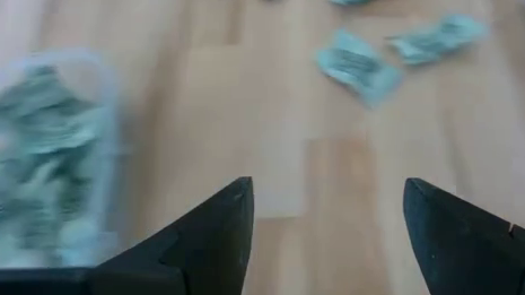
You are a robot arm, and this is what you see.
The sideways correction needed to align the end effector with the packet-filled tub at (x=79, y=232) is 121 mm to the left.
The estimated depth of the packet-filled tub from the camera is 185 mm.
